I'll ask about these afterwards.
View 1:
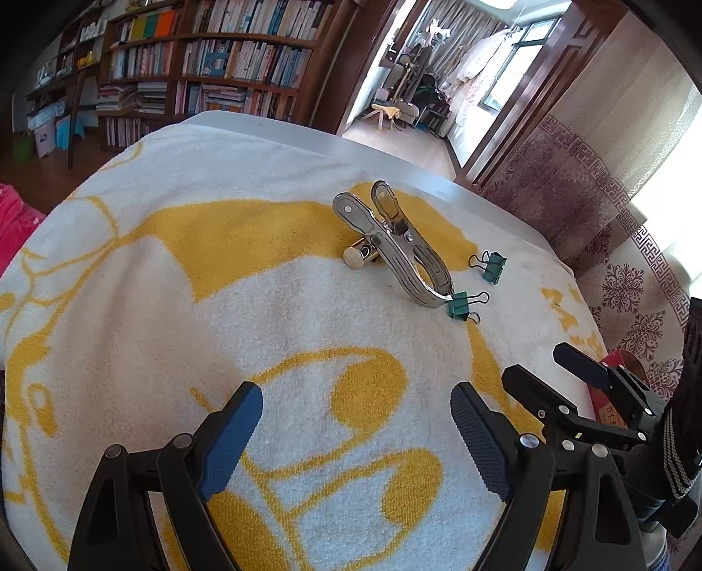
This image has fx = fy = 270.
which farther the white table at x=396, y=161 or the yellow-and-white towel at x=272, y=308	the white table
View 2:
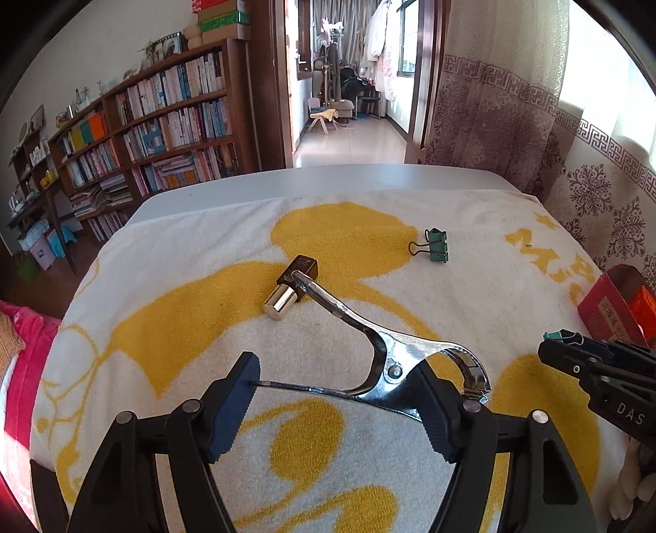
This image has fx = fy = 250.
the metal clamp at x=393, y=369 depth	9.8 cm
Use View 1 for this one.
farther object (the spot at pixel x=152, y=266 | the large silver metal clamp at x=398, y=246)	the large silver metal clamp at x=398, y=246
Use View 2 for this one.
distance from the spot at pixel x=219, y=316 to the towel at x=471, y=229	29.8 cm
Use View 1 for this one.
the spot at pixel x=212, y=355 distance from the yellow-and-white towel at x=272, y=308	4.7 cm
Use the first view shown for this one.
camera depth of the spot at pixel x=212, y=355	12.7 cm
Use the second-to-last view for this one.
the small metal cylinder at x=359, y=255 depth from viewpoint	19.8 cm
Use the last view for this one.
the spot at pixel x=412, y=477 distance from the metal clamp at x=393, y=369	8.1 cm
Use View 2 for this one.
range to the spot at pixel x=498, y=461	10.8 cm
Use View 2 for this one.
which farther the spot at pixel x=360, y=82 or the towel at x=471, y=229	the spot at pixel x=360, y=82
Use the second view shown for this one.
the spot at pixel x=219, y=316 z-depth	19.3 cm
